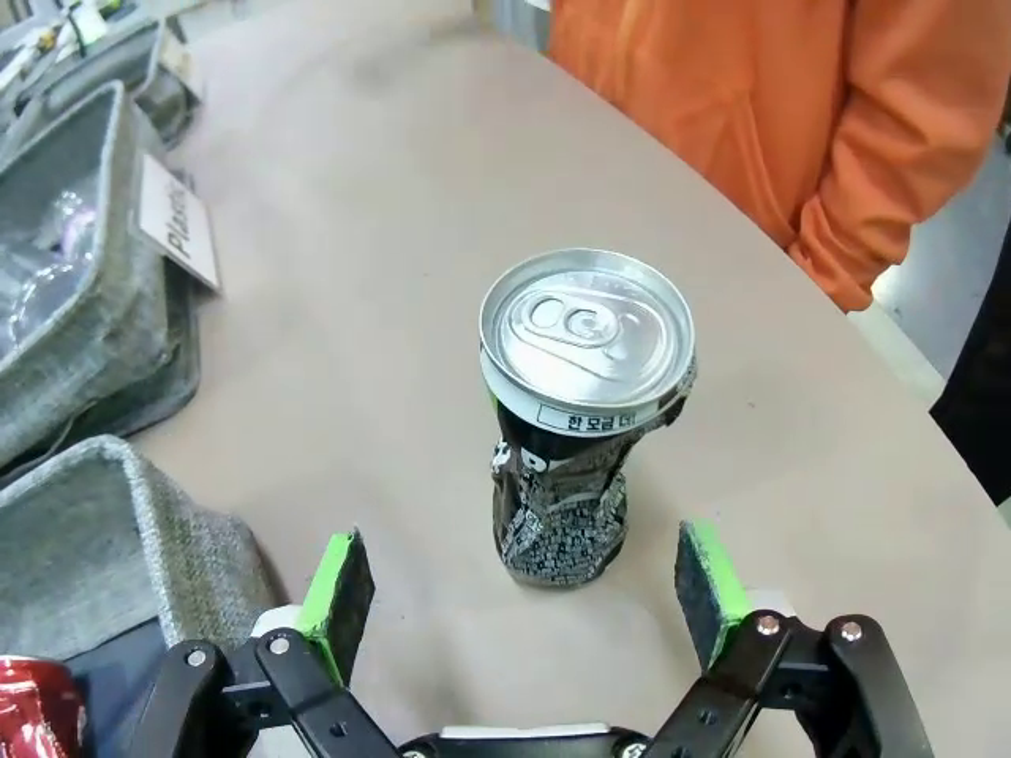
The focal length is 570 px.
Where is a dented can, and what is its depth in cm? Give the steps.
Location: (588, 330)
Opposite edges: (499, 420), (679, 411)
Apparent span = √((679 - 499)² + (420 - 411)²) = 180 px
Real span ≈ 4.5 cm
Depth = focal length · real span / apparent span = 570 · 4.5 / 180 = 14.2 cm
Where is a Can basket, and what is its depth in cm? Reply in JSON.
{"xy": [106, 545], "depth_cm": 22.4}
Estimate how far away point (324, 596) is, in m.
0.110
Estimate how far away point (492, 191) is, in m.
0.374
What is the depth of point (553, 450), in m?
0.137
